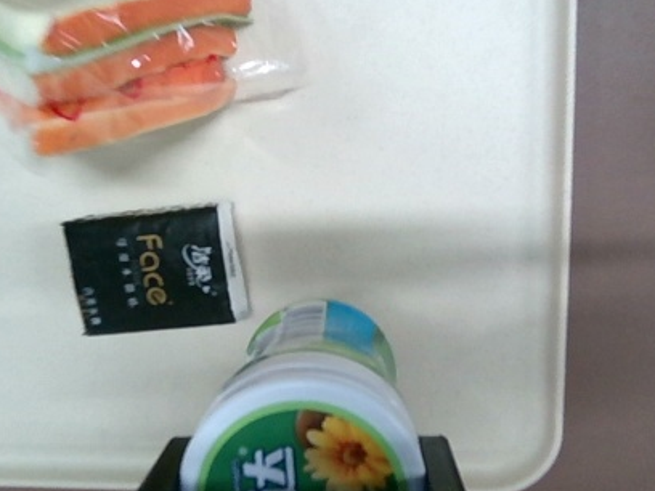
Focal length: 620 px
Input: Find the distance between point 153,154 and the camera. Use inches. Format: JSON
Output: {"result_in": 11.6}
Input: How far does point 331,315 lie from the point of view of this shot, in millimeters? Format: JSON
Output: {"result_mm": 197}
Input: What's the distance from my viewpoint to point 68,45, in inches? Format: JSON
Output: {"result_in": 7.7}
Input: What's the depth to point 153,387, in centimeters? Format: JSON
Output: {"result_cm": 31.8}
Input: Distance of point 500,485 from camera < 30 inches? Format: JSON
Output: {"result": true}
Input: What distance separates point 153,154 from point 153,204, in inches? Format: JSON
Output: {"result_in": 0.9}
